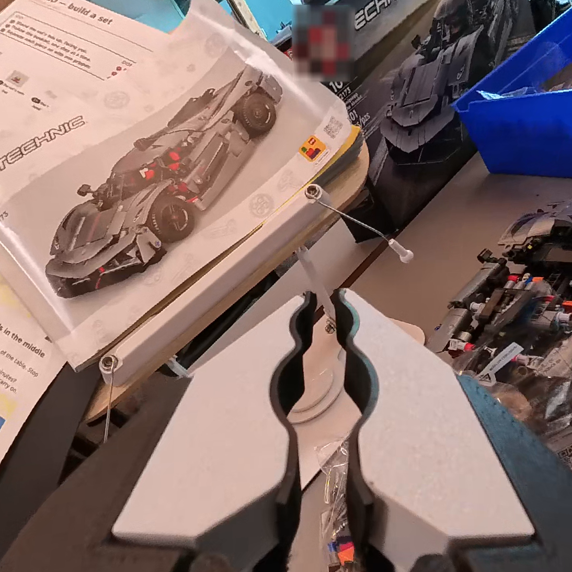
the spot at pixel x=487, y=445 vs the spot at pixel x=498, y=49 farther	the spot at pixel x=498, y=49
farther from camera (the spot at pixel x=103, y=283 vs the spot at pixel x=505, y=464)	the spot at pixel x=103, y=283
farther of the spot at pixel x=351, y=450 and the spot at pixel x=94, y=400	the spot at pixel x=94, y=400
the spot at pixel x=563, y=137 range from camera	420 millimeters
